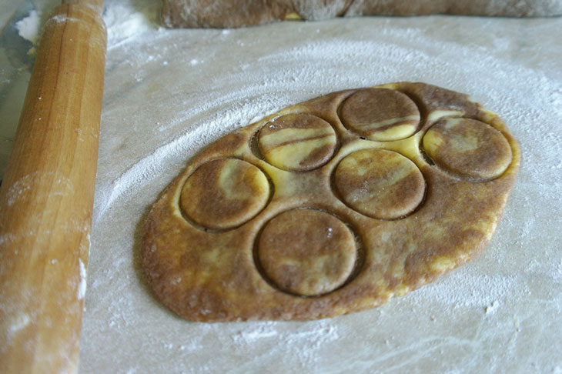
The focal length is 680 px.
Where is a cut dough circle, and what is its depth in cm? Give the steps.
Pixel: (306, 252)
Edges: (258, 246), (356, 258)
Size in the image = sqrt((356 - 258)**2 + (258 - 246)**2) = 99 px
Actual size ~ 6.9 cm
Depth = focal length * actual size / size in the image = 680 * 6.9 / 99 = 47.4 cm
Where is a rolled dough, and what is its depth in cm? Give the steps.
Pixel: (329, 205)
Edges: (145, 267), (514, 144)
Size in the image = sqrt((514 - 145)**2 + (267 - 144)**2) = 389 px
Actual size ~ 28.9 cm
Depth = focal length * actual size / size in the image = 680 * 28.9 / 389 = 50.5 cm
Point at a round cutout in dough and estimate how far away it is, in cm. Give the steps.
Pixel: (468, 148)
Edges: (424, 135), (510, 161)
Size in the image = sqrt((510 - 424)**2 + (161 - 135)**2) = 90 px
Actual size ~ 7.1 cm
Depth = focal length * actual size / size in the image = 680 * 7.1 / 90 = 53.6 cm
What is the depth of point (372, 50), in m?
0.678
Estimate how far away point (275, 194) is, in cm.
51.7
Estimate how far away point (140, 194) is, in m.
0.543
